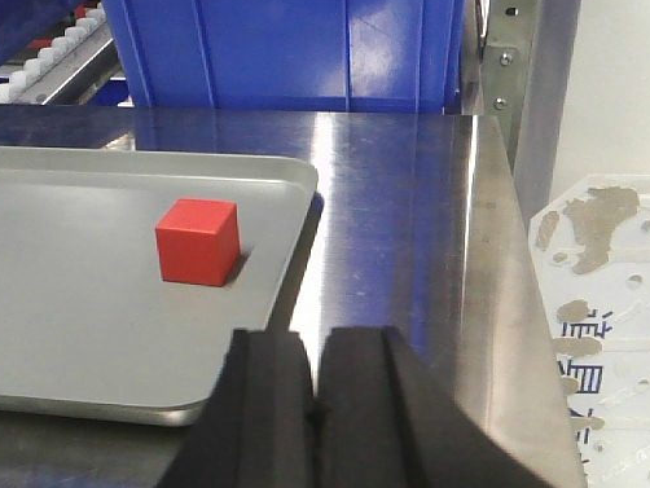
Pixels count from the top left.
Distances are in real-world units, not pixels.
point-to-point distance the spot at pixel <311, 171>–the spot at pixel <178, 361>	182 mm
depth of the spot at pixel <521, 365>	301 mm
pixel of the red block	<196, 241>
